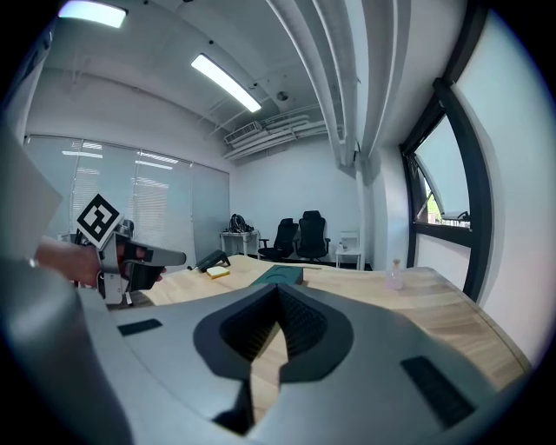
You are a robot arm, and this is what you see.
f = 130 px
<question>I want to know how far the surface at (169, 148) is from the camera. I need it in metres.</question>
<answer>2.089m</answer>
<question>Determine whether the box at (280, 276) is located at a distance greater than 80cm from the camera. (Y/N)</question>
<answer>N</answer>
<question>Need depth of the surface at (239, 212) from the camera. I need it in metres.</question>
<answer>3.602m</answer>
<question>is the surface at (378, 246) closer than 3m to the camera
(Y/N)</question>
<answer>Y</answer>
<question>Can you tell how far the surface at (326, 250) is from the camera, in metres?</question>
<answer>2.272m</answer>
